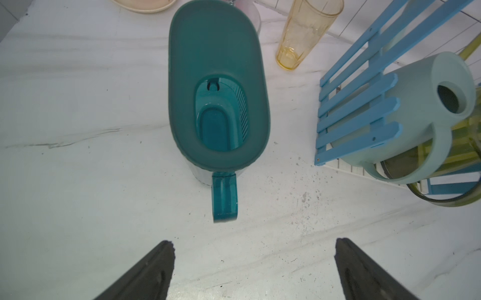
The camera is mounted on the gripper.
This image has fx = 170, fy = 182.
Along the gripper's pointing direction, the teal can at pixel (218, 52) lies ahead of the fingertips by 11.4cm.
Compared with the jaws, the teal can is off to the left.
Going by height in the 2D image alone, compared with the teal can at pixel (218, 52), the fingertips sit lower.
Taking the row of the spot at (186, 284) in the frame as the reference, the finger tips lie above it.
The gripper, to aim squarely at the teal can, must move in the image up.
